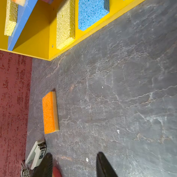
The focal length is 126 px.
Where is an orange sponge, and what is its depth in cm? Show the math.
Location: (49, 113)
Opposite edges: (48, 93), (52, 132)
Size in pixels = sqrt((52 - 48)**2 + (132 - 93)**2) = 39 px
Real size ~ 11.6 cm
Distance from the camera = focal length * real size / size in pixels = 126 * 11.6 / 39 = 37.5 cm
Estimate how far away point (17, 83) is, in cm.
69.2
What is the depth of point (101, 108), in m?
0.25
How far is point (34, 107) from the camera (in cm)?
58.4
